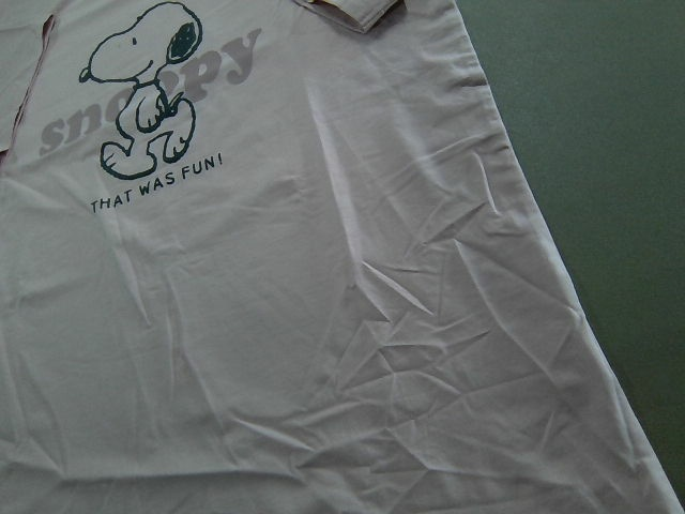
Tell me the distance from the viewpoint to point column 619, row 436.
Around 231 mm.
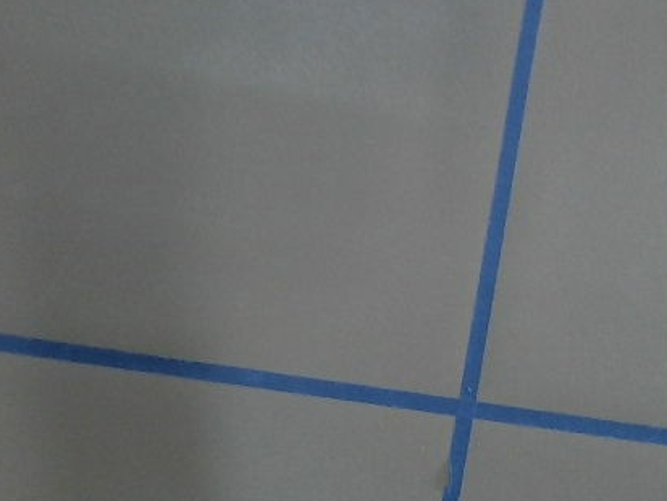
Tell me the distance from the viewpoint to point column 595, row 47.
Around 428 mm.
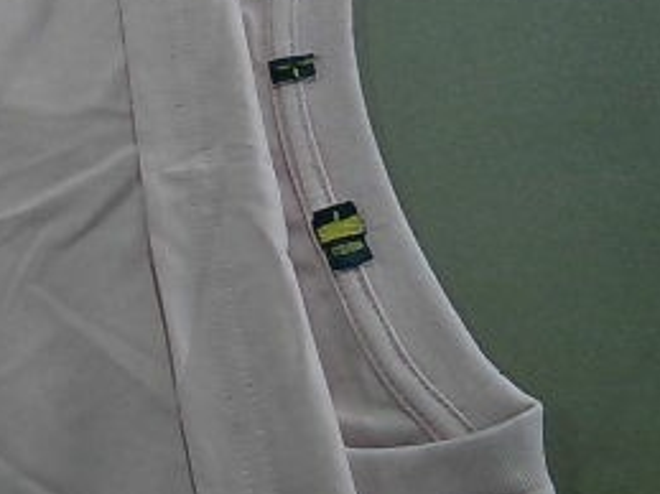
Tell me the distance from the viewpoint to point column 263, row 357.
Around 303 mm.
